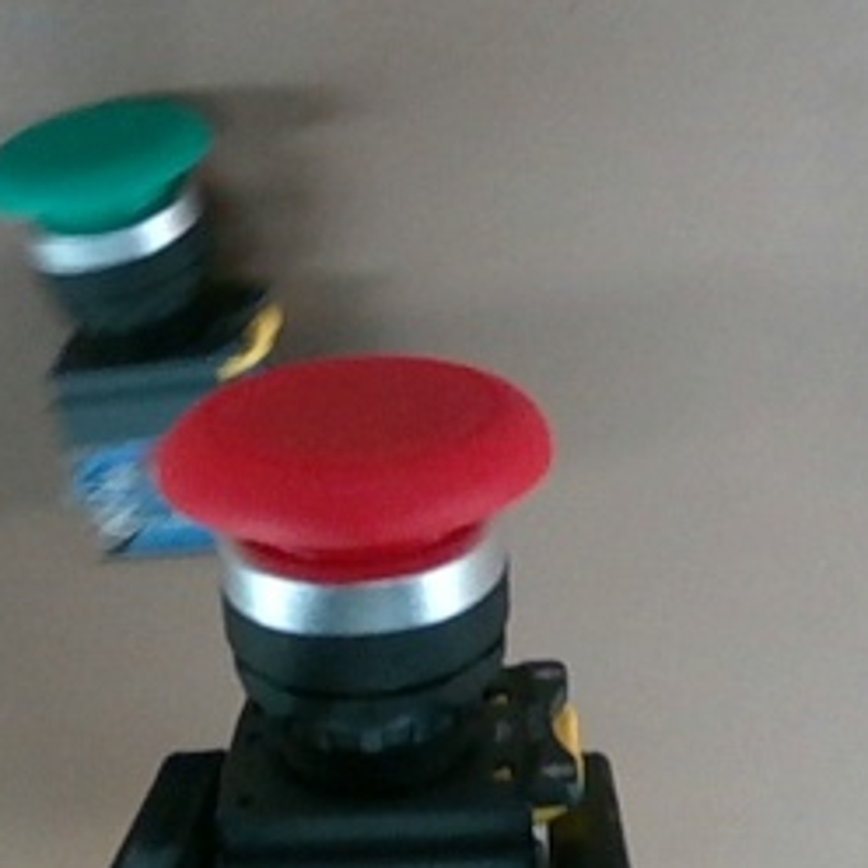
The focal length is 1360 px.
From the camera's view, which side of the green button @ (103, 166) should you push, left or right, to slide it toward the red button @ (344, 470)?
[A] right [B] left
[B] left
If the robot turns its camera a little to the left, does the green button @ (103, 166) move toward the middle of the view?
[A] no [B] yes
[B] yes
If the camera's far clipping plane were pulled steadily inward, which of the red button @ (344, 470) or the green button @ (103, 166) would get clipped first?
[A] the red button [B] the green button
[B] the green button
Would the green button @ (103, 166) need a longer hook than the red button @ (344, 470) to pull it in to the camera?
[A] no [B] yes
[B] yes
